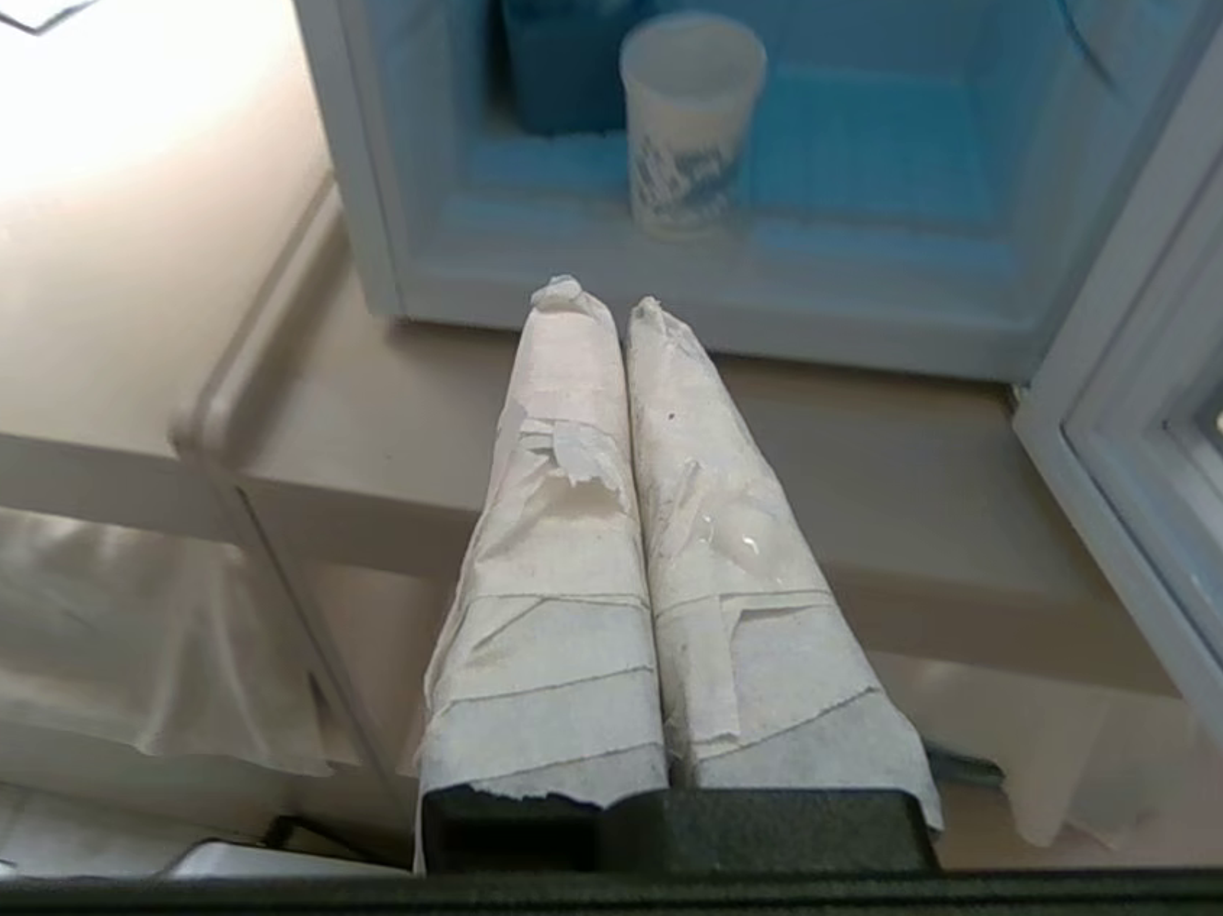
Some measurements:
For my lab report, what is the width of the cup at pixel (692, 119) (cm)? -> Just about 6.0 cm.
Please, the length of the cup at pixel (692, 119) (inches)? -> 4.3 in or so.
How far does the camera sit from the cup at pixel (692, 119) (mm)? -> Approximately 441 mm.
